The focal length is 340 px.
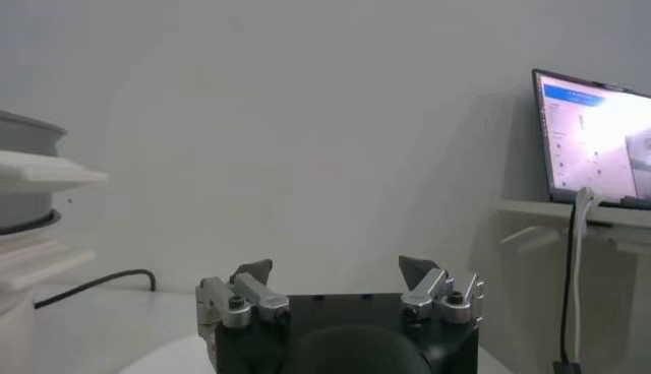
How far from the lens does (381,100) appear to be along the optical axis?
0.57 m

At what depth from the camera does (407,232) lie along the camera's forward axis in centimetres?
58.2

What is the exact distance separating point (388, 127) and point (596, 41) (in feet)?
1.50

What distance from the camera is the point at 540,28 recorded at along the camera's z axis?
61.7 cm

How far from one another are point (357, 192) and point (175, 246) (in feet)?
1.01

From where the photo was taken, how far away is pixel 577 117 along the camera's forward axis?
58.4 cm

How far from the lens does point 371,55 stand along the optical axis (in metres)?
0.56

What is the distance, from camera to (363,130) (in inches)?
22.24

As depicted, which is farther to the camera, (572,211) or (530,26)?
(530,26)

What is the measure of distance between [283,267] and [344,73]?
0.34 meters

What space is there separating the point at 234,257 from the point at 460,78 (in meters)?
0.50

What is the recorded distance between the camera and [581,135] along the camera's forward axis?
57.3cm

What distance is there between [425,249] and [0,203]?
0.54 meters

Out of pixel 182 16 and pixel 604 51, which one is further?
pixel 604 51

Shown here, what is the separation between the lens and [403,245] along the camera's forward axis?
58.1 centimetres

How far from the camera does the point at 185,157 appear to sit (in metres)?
0.53

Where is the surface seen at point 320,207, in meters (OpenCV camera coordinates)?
(-0.012, 0.025, 0.559)

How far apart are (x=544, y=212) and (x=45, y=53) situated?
76.2 cm

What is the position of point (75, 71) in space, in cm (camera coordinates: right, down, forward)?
(-37.8, -18.2, 49.7)

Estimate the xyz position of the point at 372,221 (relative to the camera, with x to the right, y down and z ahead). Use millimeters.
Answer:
(76, 48, 572)

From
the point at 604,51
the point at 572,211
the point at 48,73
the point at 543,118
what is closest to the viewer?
the point at 572,211

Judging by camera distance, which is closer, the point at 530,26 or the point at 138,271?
the point at 138,271

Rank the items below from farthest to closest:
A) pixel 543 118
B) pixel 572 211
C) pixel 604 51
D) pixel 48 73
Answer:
pixel 604 51, pixel 543 118, pixel 48 73, pixel 572 211
